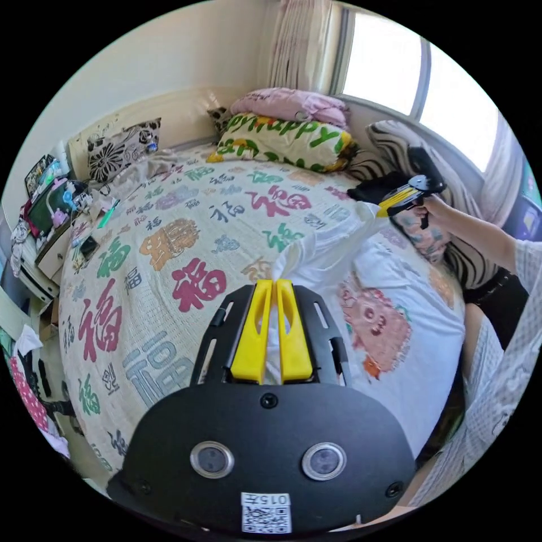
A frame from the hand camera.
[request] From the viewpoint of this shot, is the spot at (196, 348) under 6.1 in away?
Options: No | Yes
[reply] No
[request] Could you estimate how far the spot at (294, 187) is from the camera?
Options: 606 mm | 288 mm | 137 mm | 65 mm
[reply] 606 mm
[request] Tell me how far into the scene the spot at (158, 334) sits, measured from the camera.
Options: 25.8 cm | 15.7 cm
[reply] 25.8 cm
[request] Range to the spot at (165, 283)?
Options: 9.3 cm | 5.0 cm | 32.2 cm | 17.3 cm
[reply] 32.2 cm
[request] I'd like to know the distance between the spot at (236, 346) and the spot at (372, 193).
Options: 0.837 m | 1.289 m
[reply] 0.837 m
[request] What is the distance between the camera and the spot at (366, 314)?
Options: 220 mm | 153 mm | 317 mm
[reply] 317 mm
